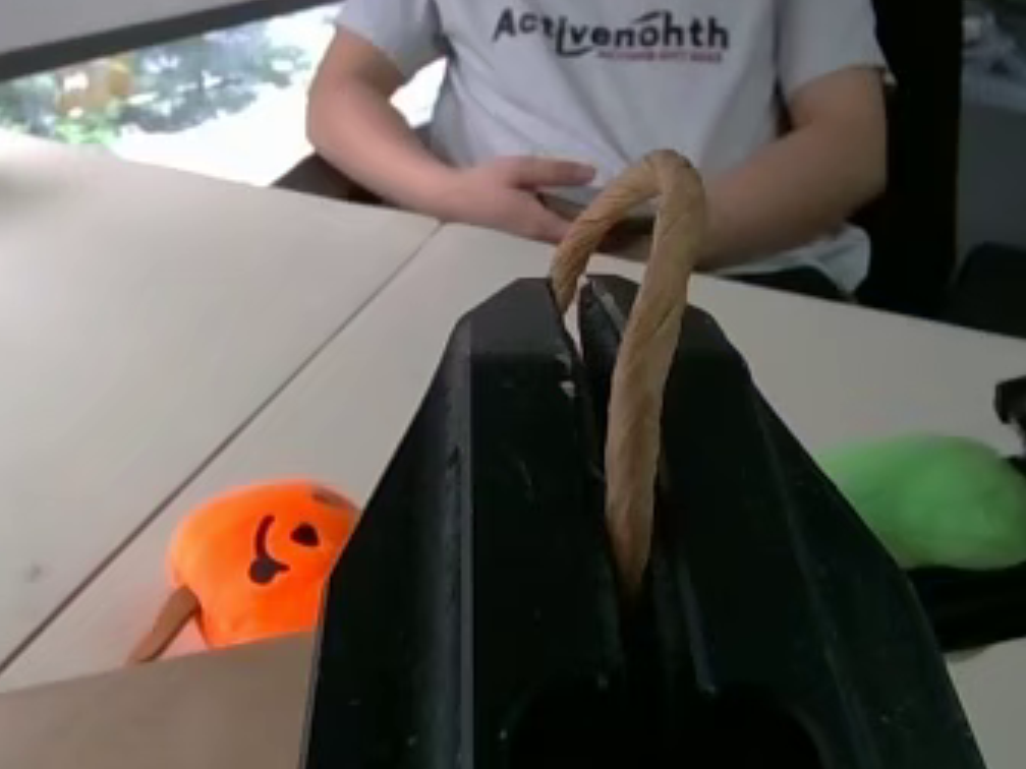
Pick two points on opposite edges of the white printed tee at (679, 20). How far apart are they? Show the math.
Actual size ~ 47.7 cm
Opposite edges: (347, 3), (871, 30)
Size in the image = sqrt((871 - 347)**2 + (30 - 3)**2) = 525 px
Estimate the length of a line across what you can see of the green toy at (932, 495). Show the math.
Actual size ~ 2.8 cm
Opposite edges: (932, 437), (932, 566)
Size in the image = 566 - 437 = 129 px
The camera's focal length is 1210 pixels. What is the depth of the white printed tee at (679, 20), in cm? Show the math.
Depth = focal length * actual size / size in the image = 1210 * 47.7 / 525 = 109.9 cm
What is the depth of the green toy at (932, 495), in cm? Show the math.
Depth = focal length * actual size / size in the image = 1210 * 2.8 / 129 = 26.3 cm
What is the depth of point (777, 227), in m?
0.95
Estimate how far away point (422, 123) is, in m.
1.14
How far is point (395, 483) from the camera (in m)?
0.07
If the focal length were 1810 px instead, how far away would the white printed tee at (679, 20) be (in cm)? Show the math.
Depth = focal length * actual size / size in the image = 1810 * 47.7 / 525 = 164.5 cm
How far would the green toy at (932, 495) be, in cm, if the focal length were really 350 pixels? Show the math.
Depth = focal length * actual size / size in the image = 350 * 2.8 / 129 = 7.6 cm
